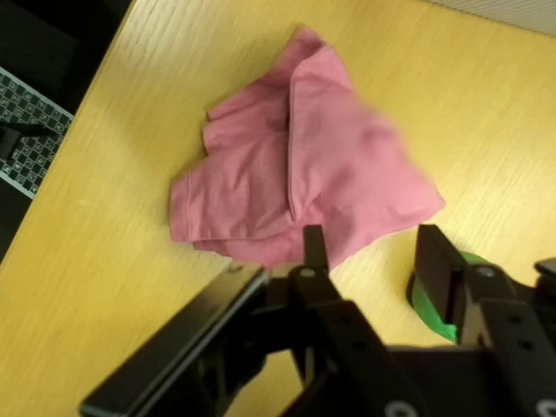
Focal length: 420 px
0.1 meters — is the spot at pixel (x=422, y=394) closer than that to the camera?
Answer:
Yes.
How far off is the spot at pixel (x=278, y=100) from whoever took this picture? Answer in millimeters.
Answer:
320 millimeters.
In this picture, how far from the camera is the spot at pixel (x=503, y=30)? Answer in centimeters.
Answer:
35.4 centimeters.
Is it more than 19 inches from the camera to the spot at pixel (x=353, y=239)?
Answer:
No.
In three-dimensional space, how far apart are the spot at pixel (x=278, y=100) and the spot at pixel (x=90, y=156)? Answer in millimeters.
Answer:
145 millimeters.
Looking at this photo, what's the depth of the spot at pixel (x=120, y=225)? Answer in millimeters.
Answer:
335 millimeters.
